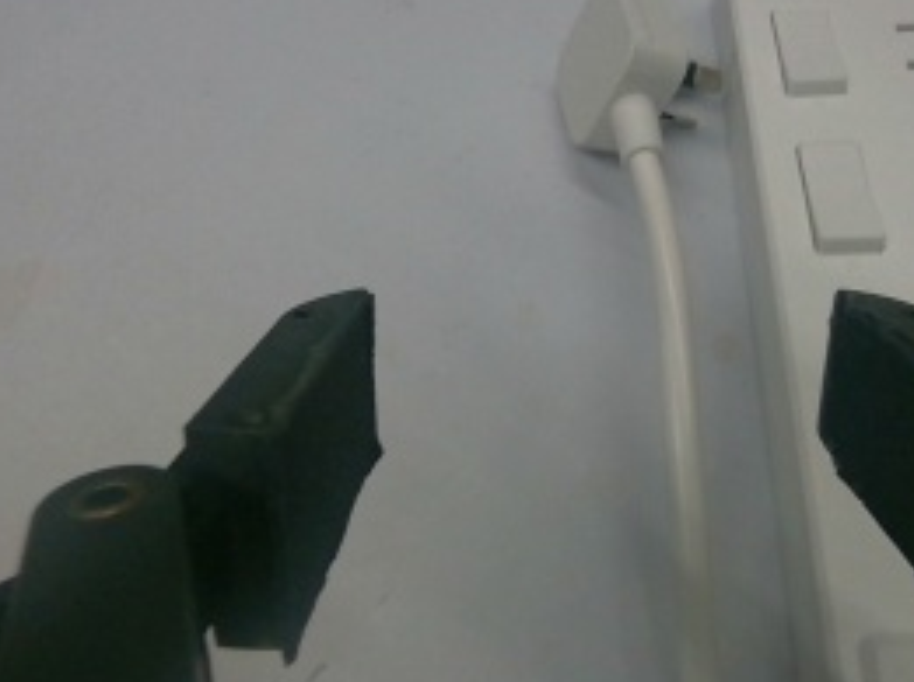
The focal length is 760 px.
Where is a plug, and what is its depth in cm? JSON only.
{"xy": [621, 61], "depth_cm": 18.1}
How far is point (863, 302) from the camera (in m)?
0.092
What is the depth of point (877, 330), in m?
0.086
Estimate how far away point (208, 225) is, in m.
0.209
